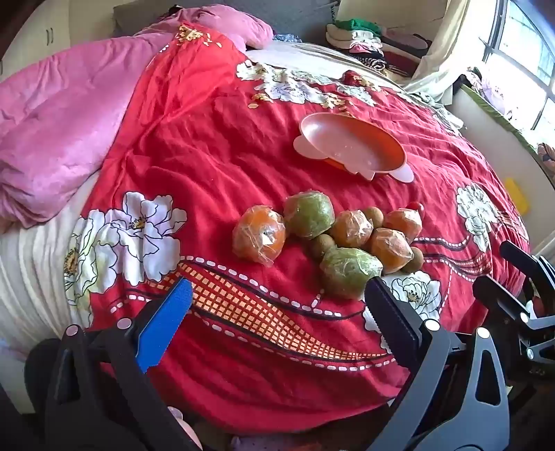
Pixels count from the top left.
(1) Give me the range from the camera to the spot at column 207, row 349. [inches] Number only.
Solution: 5.0
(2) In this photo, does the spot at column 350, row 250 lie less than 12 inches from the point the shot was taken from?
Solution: Yep.
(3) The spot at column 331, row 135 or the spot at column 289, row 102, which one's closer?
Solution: spot at column 331, row 135
